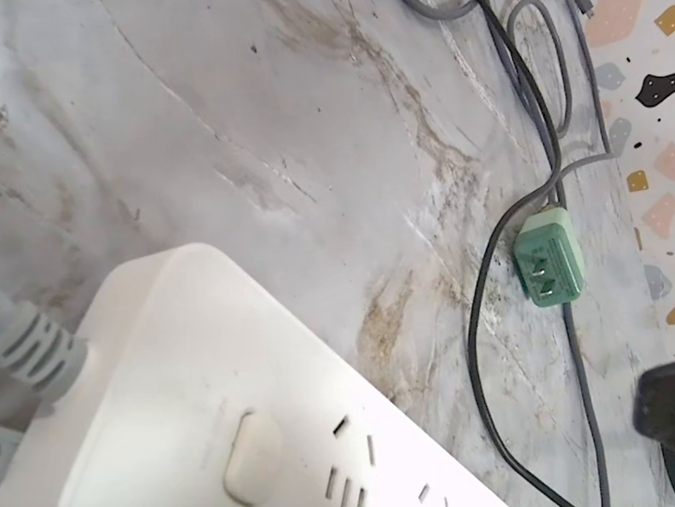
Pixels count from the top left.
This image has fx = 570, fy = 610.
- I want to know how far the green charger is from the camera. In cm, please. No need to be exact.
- 31 cm
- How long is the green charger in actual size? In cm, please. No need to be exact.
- 5 cm
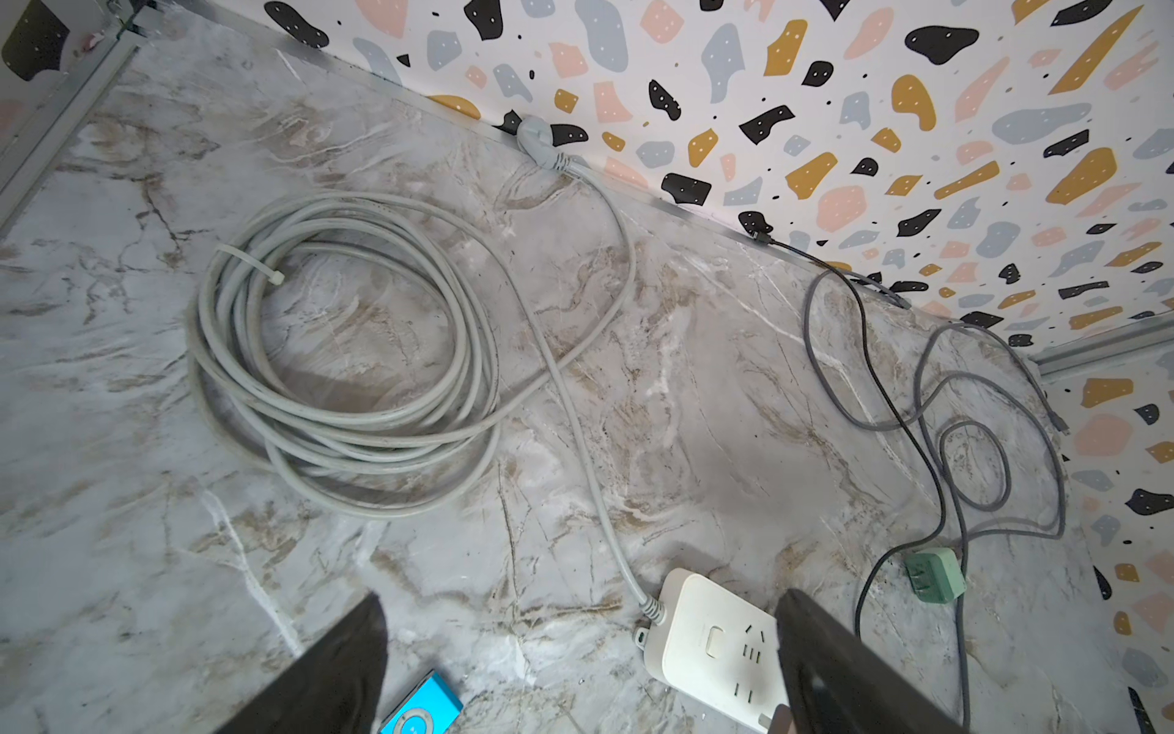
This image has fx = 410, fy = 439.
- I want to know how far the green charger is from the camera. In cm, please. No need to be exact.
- 40 cm
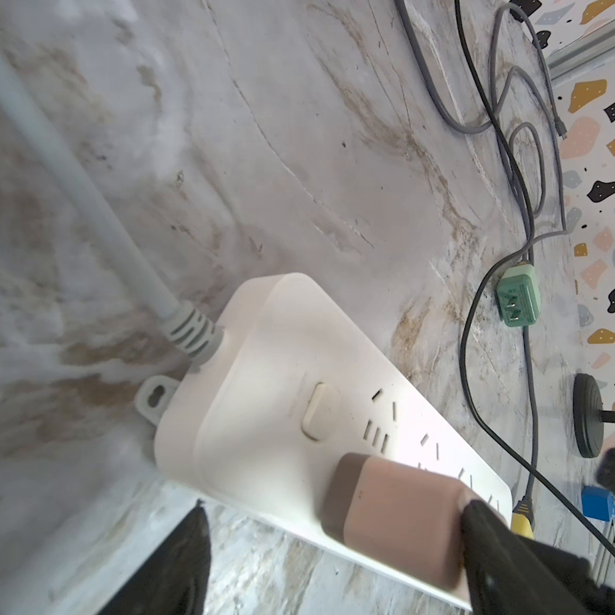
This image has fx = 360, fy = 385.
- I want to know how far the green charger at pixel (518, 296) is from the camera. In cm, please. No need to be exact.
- 31 cm
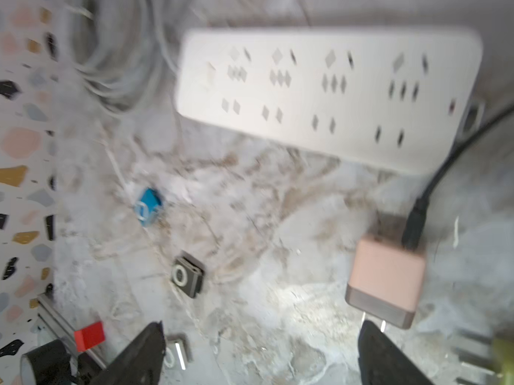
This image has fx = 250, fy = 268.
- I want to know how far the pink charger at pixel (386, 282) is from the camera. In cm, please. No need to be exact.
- 16 cm
